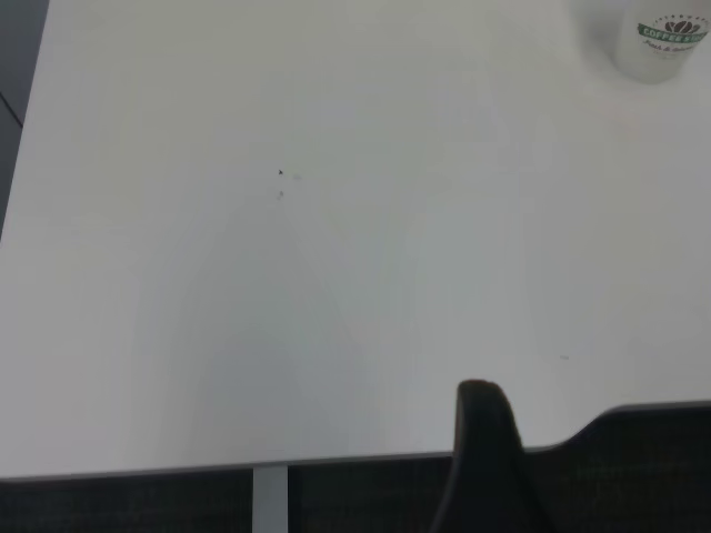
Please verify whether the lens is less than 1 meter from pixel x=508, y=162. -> yes
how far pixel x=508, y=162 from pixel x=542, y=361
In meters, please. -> approx. 0.176 meters
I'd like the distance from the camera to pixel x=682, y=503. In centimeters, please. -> approx. 130.1 centimeters
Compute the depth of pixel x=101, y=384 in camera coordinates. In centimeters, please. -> approx. 49.9 centimeters
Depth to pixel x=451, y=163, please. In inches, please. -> approx. 22.8 inches
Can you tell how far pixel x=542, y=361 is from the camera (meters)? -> approx. 0.502 meters
